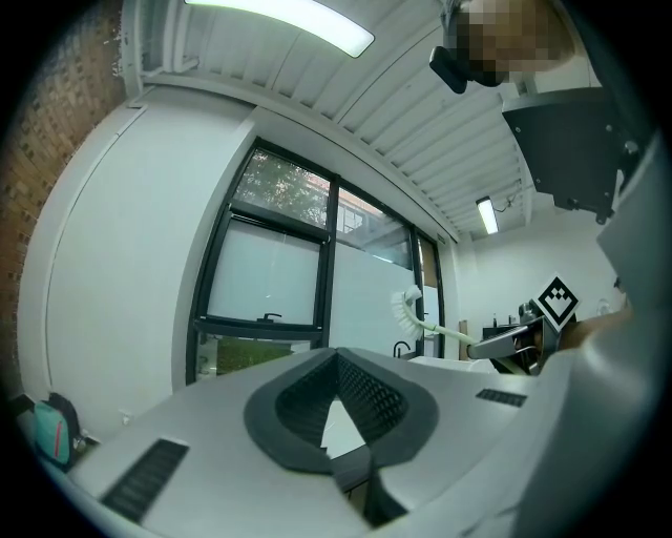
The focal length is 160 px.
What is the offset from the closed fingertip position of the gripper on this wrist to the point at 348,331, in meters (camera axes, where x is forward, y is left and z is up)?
(1.513, -0.100, -0.615)

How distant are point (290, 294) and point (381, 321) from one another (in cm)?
125.4

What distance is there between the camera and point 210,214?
87.5 centimetres

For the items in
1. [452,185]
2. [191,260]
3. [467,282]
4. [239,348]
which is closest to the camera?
[191,260]

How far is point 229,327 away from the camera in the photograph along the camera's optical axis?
0.947m

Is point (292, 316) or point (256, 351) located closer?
point (256, 351)

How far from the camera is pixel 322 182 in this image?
1.881m

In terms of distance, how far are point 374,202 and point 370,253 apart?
3.097ft

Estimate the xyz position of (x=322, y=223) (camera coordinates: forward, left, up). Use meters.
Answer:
(1.734, 0.170, 0.518)

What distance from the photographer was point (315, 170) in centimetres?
181.8

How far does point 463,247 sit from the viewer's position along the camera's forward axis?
3.720m

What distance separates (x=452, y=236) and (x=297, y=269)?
4081mm

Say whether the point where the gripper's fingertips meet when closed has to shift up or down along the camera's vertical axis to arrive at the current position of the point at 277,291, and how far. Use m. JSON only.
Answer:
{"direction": "down", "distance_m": 0.139}

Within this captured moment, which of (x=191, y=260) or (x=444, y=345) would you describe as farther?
(x=444, y=345)

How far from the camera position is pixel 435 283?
3256 mm

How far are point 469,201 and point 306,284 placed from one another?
3.562 m

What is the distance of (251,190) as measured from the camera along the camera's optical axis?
4.330ft

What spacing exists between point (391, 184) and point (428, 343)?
290.8 centimetres

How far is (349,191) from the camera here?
2151 millimetres

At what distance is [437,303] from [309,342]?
304.9cm

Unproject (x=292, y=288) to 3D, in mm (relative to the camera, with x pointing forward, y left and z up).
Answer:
(1383, 409, -173)

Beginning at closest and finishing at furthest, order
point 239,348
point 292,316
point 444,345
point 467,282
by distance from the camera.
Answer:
point 239,348 < point 292,316 < point 444,345 < point 467,282

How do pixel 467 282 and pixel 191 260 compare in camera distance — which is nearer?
pixel 191 260

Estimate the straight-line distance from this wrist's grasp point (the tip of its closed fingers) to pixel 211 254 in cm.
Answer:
128.6

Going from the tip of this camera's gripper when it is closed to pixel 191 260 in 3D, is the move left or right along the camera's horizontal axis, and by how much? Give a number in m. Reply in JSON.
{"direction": "left", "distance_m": 0.843}

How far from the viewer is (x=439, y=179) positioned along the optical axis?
221.1 cm

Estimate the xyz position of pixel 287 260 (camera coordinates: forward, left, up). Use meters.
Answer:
(1.411, 0.466, 0.084)
